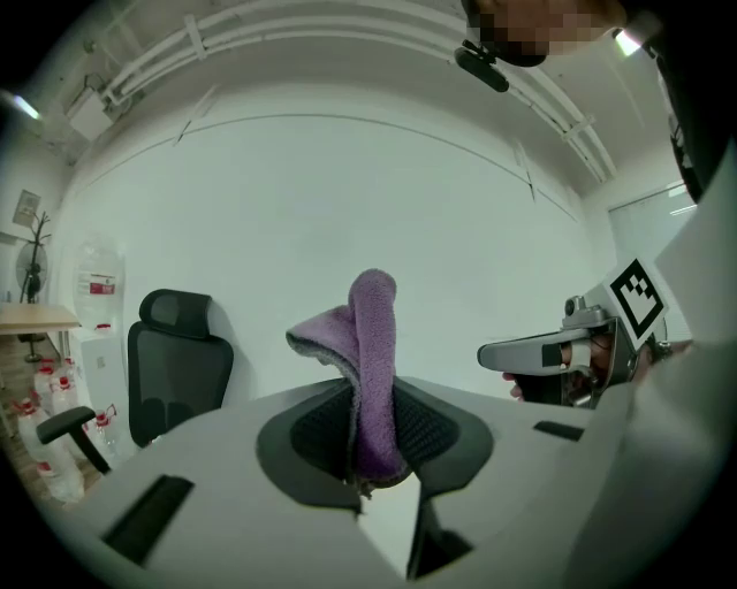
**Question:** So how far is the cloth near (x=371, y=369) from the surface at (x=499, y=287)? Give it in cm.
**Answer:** 93.5 cm.

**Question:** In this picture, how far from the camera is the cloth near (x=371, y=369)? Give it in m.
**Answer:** 0.095 m.

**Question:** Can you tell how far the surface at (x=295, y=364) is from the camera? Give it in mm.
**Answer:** 592 mm.

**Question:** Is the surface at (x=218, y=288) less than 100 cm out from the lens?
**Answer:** Yes.

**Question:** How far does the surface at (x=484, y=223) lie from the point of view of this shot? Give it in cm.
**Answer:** 77.1 cm.

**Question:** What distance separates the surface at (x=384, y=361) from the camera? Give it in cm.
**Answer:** 9.6 cm.

